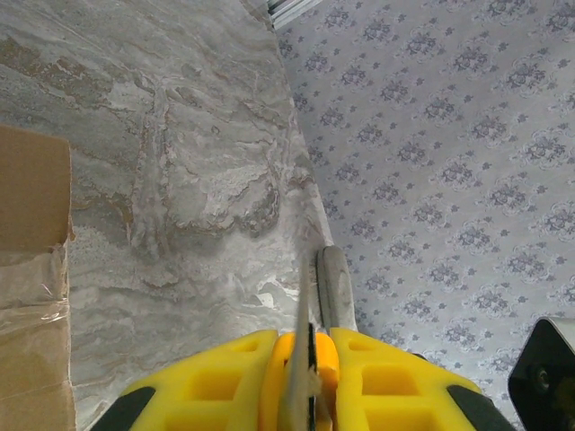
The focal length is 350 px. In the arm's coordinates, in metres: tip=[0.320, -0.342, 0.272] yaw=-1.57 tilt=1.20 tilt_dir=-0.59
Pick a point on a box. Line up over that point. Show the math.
Box: at (37, 401)
Going straight down, the gripper lands: left of the image
Offset right in the image ≈ -0.024 m, after correcting for the viewing angle (in raw pixels, the point is right of the landing spot)
Offset up in the image ≈ -0.014 m
Image right, in the arm's axes = (cos(yaw), sin(yaw)) = (cos(-1.57), sin(-1.57)) = (0.001, -1.000)
Image up, in the arm's axes = (-sin(yaw), cos(yaw)) = (1.000, 0.001)
Move = offset right × image right + offset up × image up = -0.024 × (0.001, -1.000) + (-0.014) × (1.000, 0.001) = (-0.014, 0.024) m
Target = tip + move = (0.320, -0.342) + (-0.014, 0.024) = (0.306, -0.318) m
Length of the move = √((-0.014)² + 0.024²) = 0.028 m
Lined up before the move (within 0.02 m)? 0.028 ≥ 0.02, so no
